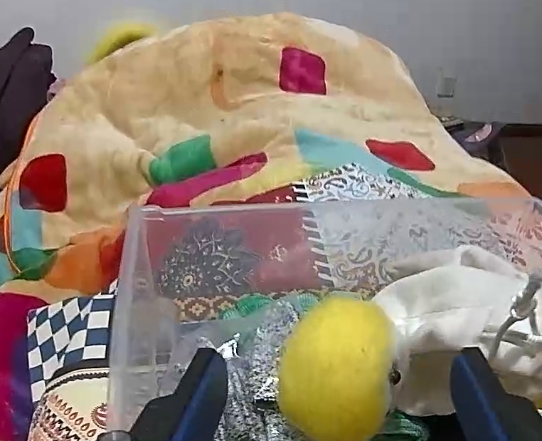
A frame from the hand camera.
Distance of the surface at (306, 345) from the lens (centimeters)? ~12.4 centimeters
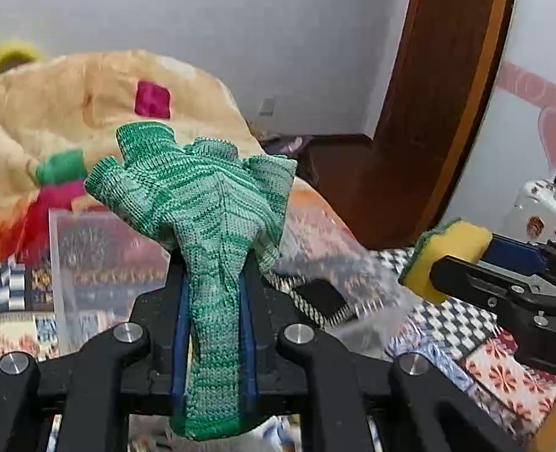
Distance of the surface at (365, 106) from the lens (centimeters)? ~239.3 centimeters
